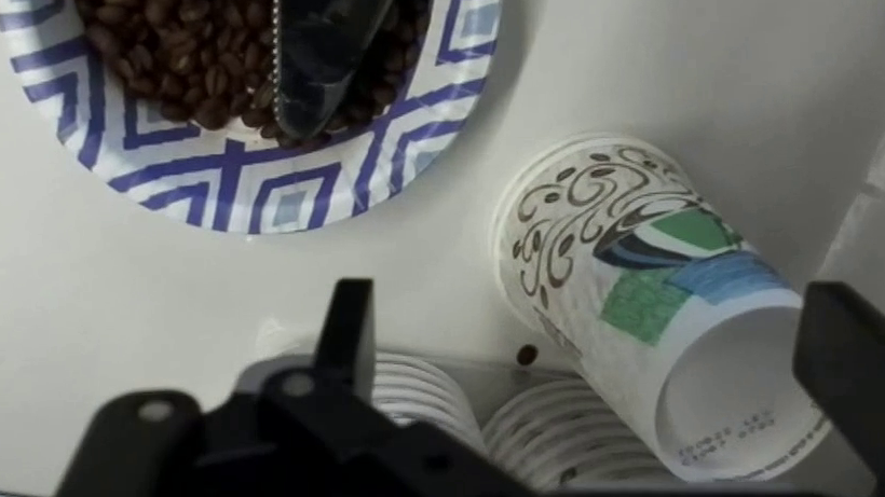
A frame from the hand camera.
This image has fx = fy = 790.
Query: Edge to edge, how wide is the printed cup at (631, 277)? Give it in inches.
Result: roughly 2.5 inches
Query: what is distance of the printed cup at (631, 277) to the camera
Give it in inches.
Result: About 9.2 inches.
Query: Give an estimate of the overall length of the printed cup at (631, 277). Give it in inches.
Result: 5.4 inches, roughly.
